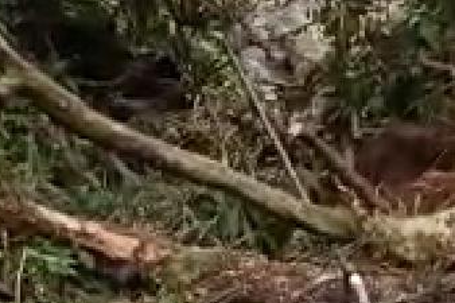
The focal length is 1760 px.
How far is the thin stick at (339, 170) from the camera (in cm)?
506.2
